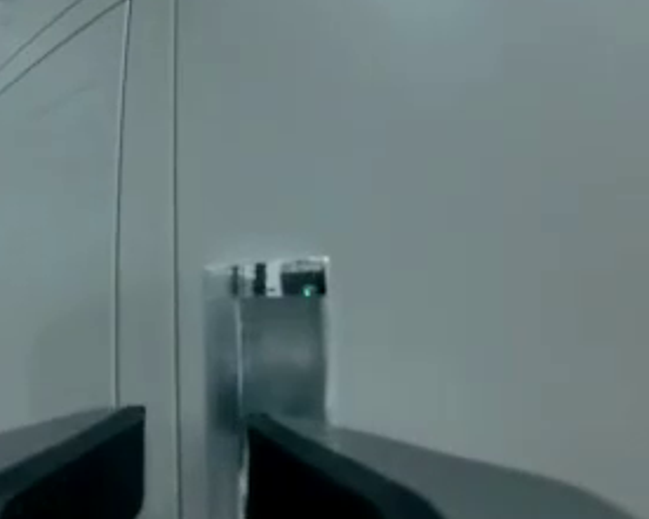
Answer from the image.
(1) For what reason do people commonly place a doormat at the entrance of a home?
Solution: A doormat allows people to wipe dirt and moisture from their shoes before entering.
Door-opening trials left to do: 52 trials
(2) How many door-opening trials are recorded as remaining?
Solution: There are 52 trials remaining.
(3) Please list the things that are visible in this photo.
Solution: Pale grey panels, shiny upright fitting, small green light, dark gripper fingers
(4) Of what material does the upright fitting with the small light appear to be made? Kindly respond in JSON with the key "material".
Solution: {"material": "metal"}
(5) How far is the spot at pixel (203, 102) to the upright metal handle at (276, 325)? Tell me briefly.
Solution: It comes to 85 mm.
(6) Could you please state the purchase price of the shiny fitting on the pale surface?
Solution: The price of the fitting cannot be determined from the photo.
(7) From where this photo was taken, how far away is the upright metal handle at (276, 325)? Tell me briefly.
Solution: Looks like 106 mm.
